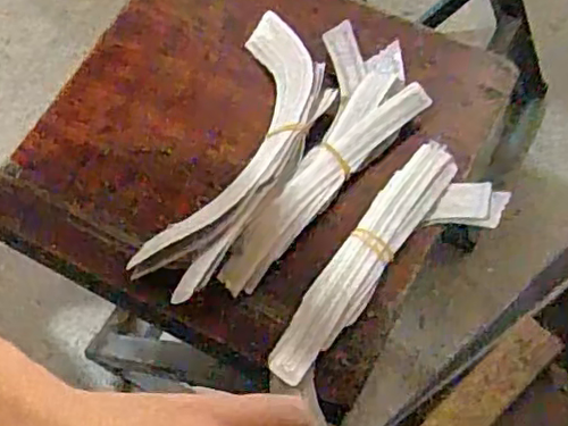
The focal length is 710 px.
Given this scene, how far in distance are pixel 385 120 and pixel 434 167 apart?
4.6cm

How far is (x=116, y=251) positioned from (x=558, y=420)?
300 millimetres

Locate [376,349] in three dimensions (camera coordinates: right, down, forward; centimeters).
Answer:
(5.9, 8.8, 46.0)

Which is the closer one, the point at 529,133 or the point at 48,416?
the point at 48,416

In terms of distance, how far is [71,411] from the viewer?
0.213 meters

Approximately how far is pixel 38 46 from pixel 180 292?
2.912ft

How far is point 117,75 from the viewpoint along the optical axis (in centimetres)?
53.8

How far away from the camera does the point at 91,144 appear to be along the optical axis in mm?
512

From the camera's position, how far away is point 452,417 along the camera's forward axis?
0.253 m

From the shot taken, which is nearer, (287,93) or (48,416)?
(48,416)

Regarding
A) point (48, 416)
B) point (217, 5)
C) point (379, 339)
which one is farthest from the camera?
point (217, 5)

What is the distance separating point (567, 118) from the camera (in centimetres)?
112.8

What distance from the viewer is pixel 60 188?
0.495 metres

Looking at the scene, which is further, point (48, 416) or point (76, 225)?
point (76, 225)

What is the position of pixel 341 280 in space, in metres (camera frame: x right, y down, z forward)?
(0.036, 0.043, 0.453)

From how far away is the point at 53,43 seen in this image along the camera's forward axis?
1.178 m

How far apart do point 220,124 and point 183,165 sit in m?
0.042

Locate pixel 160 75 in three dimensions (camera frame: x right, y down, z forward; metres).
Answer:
(-0.094, -0.104, 0.541)

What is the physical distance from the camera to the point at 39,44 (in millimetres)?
1178

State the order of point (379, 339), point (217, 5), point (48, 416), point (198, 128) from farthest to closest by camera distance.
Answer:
point (217, 5) → point (198, 128) → point (379, 339) → point (48, 416)

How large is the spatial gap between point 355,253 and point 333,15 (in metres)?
0.207

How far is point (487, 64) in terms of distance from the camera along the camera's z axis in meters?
0.550

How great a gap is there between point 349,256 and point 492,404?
0.210 metres
